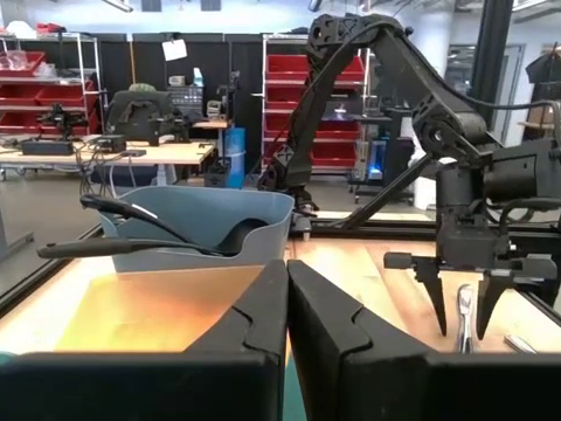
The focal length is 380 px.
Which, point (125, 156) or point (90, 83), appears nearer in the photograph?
point (125, 156)

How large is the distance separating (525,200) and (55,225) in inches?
131.67

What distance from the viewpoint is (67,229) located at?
9.609 ft

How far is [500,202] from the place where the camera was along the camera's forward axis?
434mm

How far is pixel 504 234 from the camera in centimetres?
41.8

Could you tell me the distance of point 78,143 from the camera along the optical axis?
227.8 centimetres

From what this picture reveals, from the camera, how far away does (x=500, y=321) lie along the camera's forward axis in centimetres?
51.4

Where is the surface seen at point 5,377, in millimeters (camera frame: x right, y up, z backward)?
(-26, -16, -34)

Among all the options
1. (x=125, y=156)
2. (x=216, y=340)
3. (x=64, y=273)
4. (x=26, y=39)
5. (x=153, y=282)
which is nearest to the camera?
(x=216, y=340)

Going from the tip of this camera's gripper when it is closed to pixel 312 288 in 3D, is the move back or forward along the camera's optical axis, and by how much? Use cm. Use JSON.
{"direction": "back", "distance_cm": 2.4}

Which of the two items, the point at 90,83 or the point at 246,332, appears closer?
the point at 246,332

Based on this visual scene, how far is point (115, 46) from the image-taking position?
12.087ft

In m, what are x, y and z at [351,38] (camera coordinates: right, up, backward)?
(0.100, 0.247, -0.552)

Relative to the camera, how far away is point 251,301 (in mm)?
77

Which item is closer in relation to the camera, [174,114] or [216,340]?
[216,340]

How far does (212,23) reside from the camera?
4271 millimetres

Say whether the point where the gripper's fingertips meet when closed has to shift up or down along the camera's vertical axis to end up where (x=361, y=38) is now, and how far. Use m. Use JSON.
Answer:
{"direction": "up", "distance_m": 0.261}

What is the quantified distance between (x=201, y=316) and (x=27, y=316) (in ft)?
0.751

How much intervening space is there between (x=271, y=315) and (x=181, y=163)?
208.7 cm

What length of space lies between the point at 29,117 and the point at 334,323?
4.338 meters

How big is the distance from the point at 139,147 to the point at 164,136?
327 mm

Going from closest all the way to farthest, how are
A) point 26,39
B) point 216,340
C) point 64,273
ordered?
point 216,340, point 64,273, point 26,39

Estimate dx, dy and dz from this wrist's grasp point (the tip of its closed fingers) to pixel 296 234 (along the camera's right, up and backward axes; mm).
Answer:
(28, -29, -664)

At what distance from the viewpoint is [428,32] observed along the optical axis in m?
3.970

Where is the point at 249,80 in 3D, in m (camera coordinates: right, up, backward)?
(-0.327, 1.339, -3.888)

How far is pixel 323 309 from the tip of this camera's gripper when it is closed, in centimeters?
3.6

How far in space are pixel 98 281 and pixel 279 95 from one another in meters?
3.719
